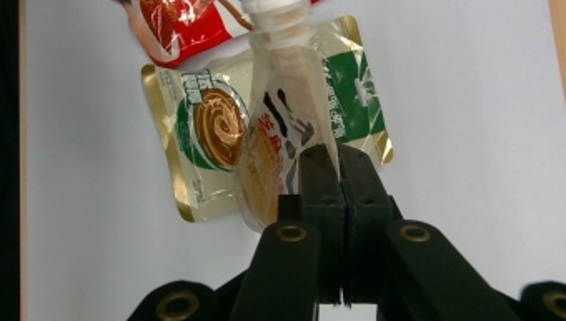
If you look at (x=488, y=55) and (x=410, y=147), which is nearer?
(x=410, y=147)

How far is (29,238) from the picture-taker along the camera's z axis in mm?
254

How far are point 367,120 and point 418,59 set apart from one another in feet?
0.303

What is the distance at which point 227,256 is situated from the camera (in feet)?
0.915

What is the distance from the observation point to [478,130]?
34.0 cm

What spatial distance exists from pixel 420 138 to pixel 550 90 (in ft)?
0.554

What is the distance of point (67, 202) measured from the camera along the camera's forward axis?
260 millimetres

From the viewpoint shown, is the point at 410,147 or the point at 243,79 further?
the point at 410,147

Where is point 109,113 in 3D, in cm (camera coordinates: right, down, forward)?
(-12.9, -3.5, 27.2)

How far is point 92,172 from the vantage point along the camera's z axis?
26.6 cm

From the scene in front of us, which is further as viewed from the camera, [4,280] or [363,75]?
[4,280]

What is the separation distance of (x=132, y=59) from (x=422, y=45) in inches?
10.11

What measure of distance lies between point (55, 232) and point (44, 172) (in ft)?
0.140

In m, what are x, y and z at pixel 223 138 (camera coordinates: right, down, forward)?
(-0.044, -0.016, 0.273)

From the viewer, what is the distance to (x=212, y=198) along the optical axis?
274 mm

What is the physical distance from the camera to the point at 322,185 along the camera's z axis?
0.283ft

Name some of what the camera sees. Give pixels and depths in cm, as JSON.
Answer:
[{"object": "spouted pouch", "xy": [280, 130], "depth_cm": 12.9}]

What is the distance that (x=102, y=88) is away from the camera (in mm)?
272
